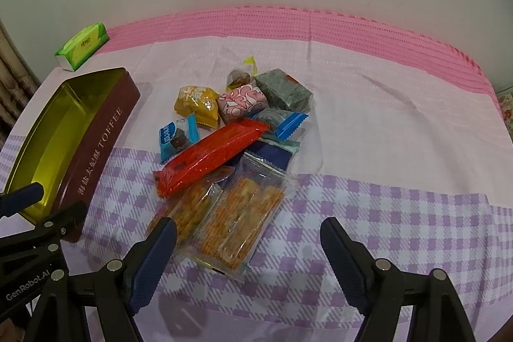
How long is the red packet at its longest point? Answer in a sentence. I'd guess 114 millimetres.
Please report the distance between the lens and the green tissue pack at (x=82, y=45). Tell me briefly. Looks like 373 millimetres.
Tell me which of the red packet and the yellow pack at (x=198, y=104) sits nearer to the lens. Answer in a sentence. The red packet is the nearer one.
How far away from the viewer does the blue candy sit? Answer in a sentence. It's roughly 215 millimetres from the lens.
Give me the direct distance from the red packet at (x=210, y=155) to the yellow pack at (x=198, y=104). Tell me briefly. 74 millimetres
